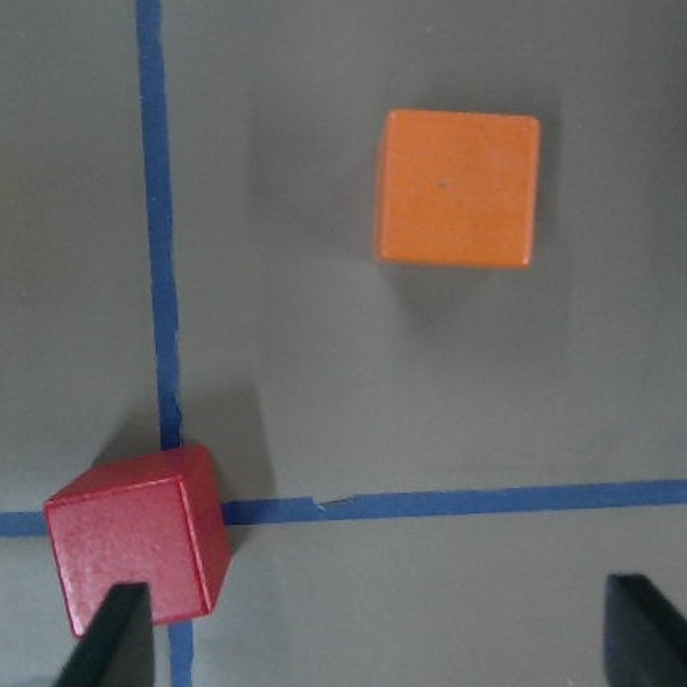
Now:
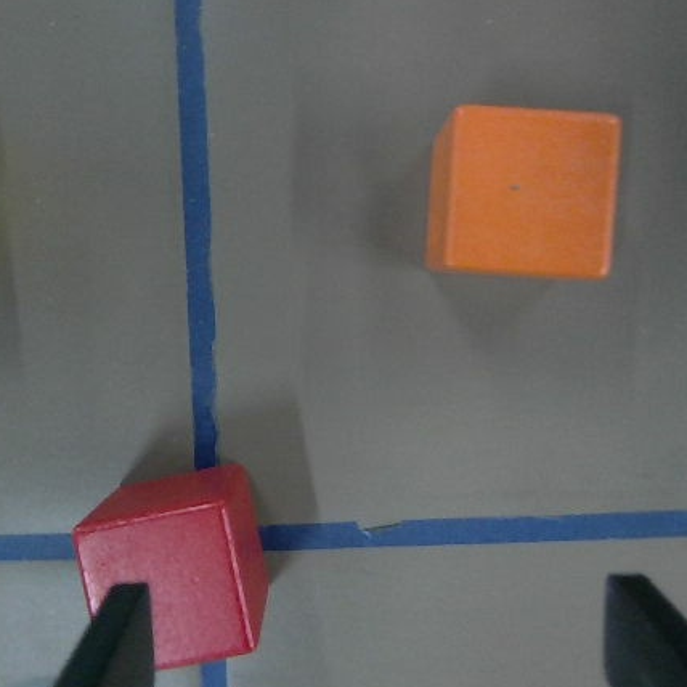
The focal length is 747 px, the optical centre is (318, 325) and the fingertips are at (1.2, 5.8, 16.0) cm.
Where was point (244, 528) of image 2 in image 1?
[203, 502]
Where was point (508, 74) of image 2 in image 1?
[445, 79]
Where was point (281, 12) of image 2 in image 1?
[235, 22]
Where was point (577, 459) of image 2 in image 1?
[514, 437]
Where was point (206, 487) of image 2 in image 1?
[168, 464]
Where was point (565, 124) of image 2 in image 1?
[488, 126]
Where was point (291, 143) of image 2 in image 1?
[246, 145]
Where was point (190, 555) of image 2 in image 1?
[150, 525]
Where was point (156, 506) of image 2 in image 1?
[120, 481]
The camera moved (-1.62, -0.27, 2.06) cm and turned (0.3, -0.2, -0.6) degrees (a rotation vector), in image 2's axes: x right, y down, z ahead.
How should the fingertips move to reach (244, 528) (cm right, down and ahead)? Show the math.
Same point in image 1: (203, 502)
Lens distortion: small
With the camera's turn undone = (203, 502) rotated by (-0.3, 0.2, 0.6) degrees = (204, 505)
Parallax in x = 204 - 244 = -40 px
Pixels from centre = 204 - 318 = -114 px
Depth = (focal length * move right - pixels from centre * move ahead) / parallax = (747 * (-1.62) - (-114) * 2.06) / (-40) = (-1210.14 - (-234.84)) / (-40) = -975.3 / (-40) = 24.4 cm
Right of the camera = (x - centre x) * depth / focal length = (244 - 318) * 24.4 / 747 = -2.4 cm
Down from the camera = (y - centre y) * depth / focal length = (528 - 325) * 24.4 / 747 = 6.6 cm
Offset = (right, down, depth) - fingertips = (-2.4, 6.6, 24.4) - (1.2, 5.8, 16.0) = (-3.6, 0.8, 8.4) cm
Between the fingers? no
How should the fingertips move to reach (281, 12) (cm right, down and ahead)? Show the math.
Same point in image 1: (235, 22)
Lens distortion: small
With the camera's turn undone = (235, 22) rotated by (-0.3, 0.2, 0.6) degrees = (241, 26)
Parallax in x = 241 - 281 = -40 px
Pixels from centre = 241 - 318 = -77 px
Depth = (focal length * move right - pixels from centre * move ahead) / parallax = (747 * (-1.62) - (-77) * 2.06) / (-40) = (-1210.14 - (-158.62)) / (-40) = -1051.52 / (-40) = 26.3 cm
Right of the camera = (x - centre x) * depth / focal length = (281 - 318) * 26.3 / 747 = -1.3 cm
Down from the camera = (y - centre y) * depth / focal length = (12 - 325) * 26.3 / 747 = -11.0 cm
Offset = (right, down, depth) - fingertips = (-1.3, -11.0, 26.3) - (1.2, 5.8, 16.0) = (-2.5, -16.8, 10.3) cm
Between the fingers? no
